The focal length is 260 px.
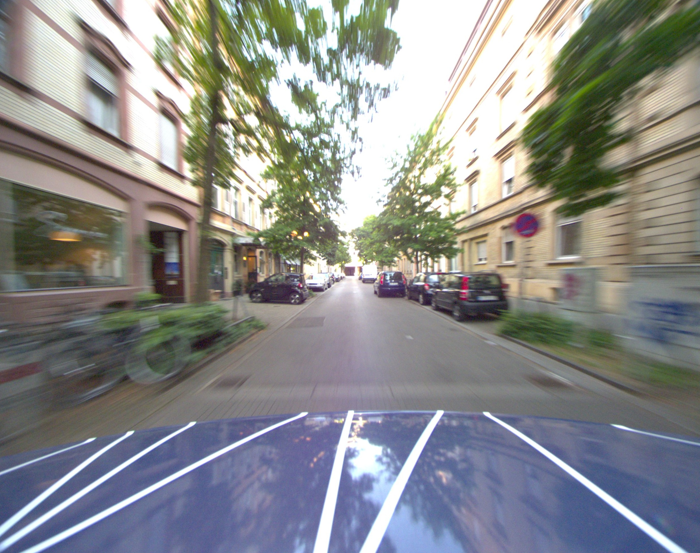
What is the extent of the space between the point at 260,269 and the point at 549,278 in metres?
18.3

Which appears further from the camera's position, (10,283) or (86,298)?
(86,298)

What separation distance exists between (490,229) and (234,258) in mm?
15495

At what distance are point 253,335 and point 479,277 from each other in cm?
657

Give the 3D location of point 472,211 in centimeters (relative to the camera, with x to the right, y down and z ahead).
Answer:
(830, -442, 1784)

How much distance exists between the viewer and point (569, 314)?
613 centimetres

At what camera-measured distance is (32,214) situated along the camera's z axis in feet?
28.2

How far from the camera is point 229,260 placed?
1474 centimetres

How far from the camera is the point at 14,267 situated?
867 cm

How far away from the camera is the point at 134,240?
8542 mm

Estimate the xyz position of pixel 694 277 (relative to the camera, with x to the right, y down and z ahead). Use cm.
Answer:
(494, 2, 376)

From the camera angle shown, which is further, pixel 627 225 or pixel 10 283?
pixel 627 225

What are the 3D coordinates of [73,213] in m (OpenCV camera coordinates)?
(-8.98, -2.05, 8.64)

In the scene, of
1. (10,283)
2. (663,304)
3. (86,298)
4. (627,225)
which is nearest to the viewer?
(663,304)

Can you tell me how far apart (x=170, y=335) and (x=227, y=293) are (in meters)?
11.5

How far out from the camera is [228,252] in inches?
578

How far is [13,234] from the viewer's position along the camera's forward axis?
28.3ft

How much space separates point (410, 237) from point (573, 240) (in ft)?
31.8

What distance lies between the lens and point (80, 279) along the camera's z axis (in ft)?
27.3

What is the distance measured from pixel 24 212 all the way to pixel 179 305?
18.0 feet

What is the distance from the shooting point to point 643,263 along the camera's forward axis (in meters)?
7.03

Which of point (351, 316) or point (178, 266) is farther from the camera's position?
point (178, 266)

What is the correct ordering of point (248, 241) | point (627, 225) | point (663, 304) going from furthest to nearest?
1. point (248, 241)
2. point (627, 225)
3. point (663, 304)
